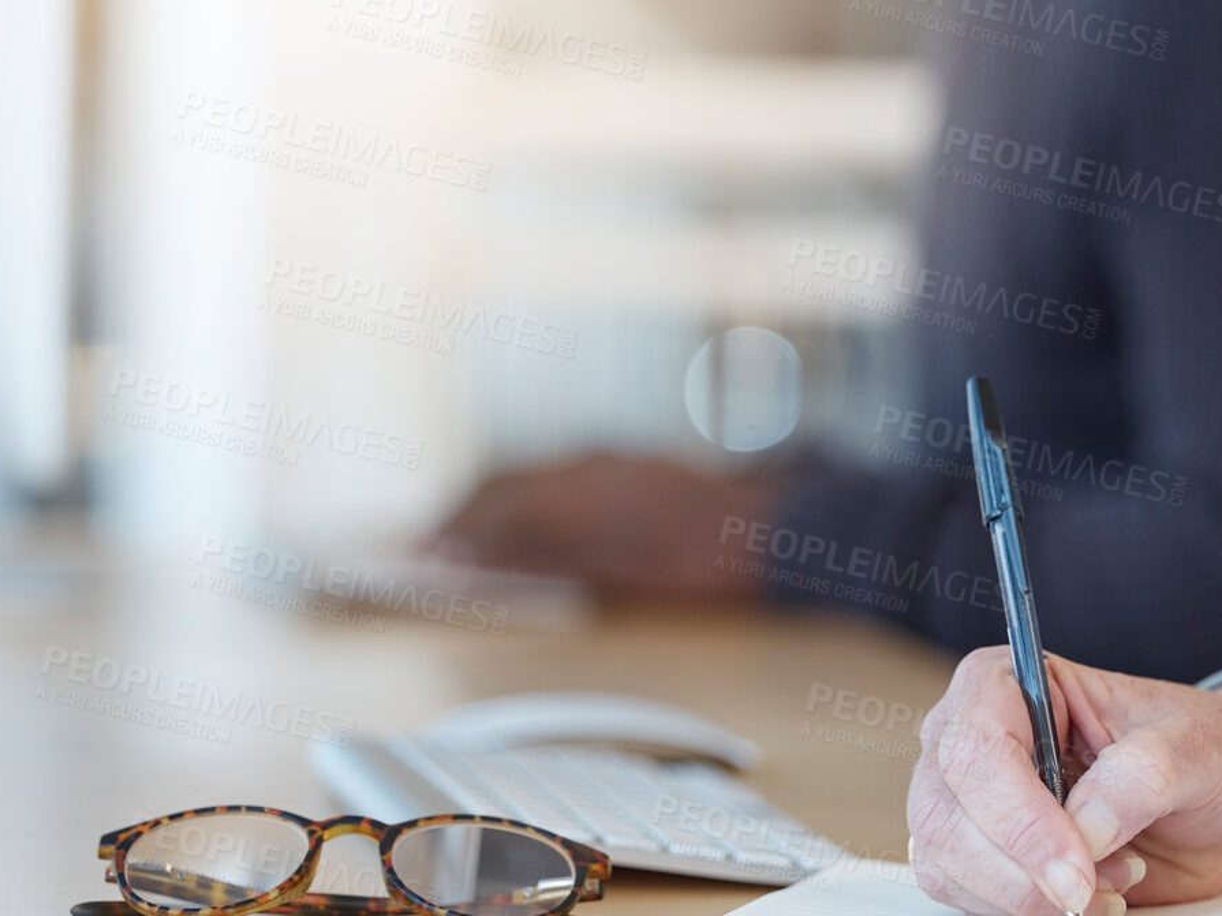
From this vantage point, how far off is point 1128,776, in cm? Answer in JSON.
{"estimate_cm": 65.0}
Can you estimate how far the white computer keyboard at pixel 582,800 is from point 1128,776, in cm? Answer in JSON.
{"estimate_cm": 21.6}
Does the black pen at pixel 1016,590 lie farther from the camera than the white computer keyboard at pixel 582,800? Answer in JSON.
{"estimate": false}
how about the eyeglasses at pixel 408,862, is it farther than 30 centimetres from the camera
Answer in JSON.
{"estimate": true}
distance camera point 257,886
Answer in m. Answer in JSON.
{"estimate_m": 0.668}
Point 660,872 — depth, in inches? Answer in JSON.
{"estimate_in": 29.2}
